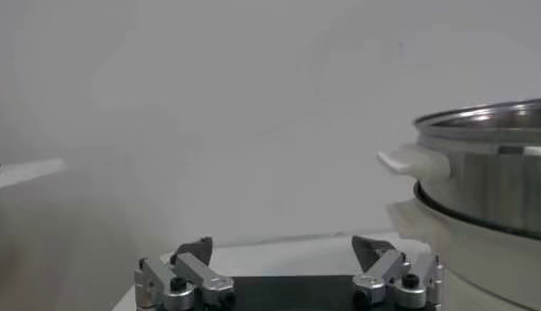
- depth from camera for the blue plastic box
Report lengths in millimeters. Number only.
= Not in frame
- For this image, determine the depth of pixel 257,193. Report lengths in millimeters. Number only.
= 650
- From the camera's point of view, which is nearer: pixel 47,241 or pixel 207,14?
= pixel 207,14
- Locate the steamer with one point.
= 518,207
